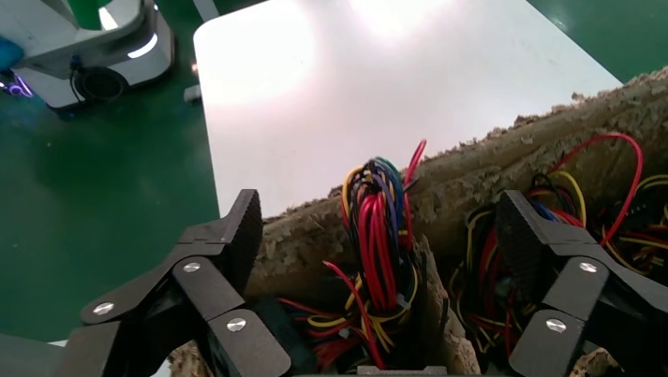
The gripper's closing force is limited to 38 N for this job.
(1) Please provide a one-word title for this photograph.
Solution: Wiring
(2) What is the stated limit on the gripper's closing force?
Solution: 38 N
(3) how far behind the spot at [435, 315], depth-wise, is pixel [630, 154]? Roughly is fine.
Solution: Approx. 4 cm.
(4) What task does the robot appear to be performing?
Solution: Picking up bundled wires
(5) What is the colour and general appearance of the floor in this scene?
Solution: Smooth green floor
